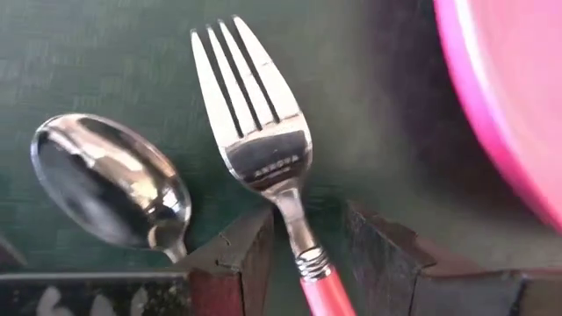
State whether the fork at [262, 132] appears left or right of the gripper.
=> With respect to the fingers, the fork at [262, 132] is located on the left.
